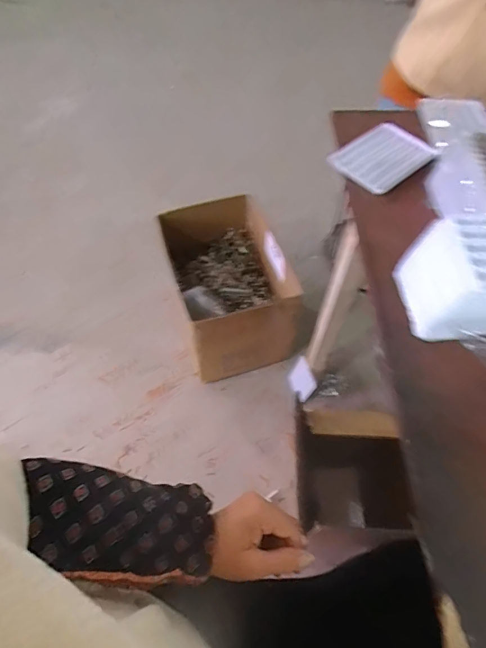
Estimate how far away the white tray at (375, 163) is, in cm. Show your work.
Opposite edges: (327, 161), (436, 153)
Actual span ≈ 15.7 cm
Span in the image = sqrt((436 - 327)^2 + (161 - 153)^2) = 109 px
Focal length ≈ 410 px
Depth = focal length * actual span / span in the image = 410 * 15.7 / 109 = 59.1 cm
